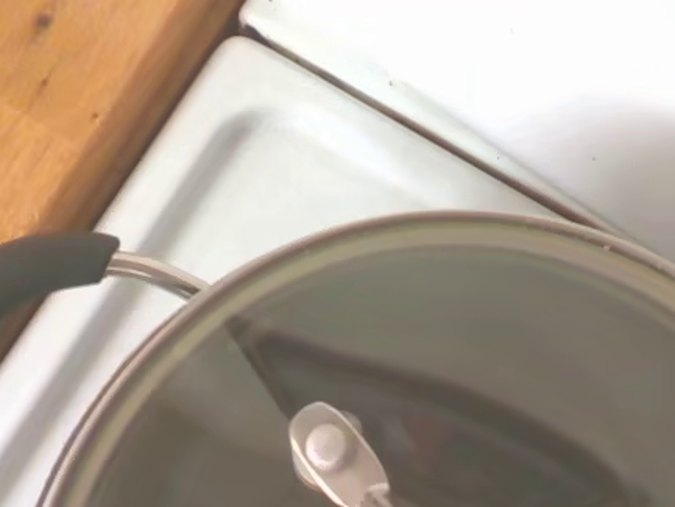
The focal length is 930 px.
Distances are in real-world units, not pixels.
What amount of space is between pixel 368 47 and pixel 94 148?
8.2cm

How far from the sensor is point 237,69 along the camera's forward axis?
275mm

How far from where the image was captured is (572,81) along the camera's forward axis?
9.18 inches

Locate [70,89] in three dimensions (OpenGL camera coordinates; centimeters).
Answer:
(-7.5, 4.6, -26.3)

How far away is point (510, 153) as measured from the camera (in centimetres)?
26.2

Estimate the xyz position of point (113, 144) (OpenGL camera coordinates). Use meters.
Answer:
(-0.064, 0.031, -0.267)

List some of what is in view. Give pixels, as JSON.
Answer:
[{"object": "lid", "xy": [529, 376]}]

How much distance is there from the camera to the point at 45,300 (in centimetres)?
25.7

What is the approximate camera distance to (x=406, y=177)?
0.273m

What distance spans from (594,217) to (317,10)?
9.7 centimetres

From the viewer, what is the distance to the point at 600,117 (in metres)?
0.236

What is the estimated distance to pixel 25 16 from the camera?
266 millimetres

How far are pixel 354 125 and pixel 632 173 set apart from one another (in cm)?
8.0

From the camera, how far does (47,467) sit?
0.821 feet
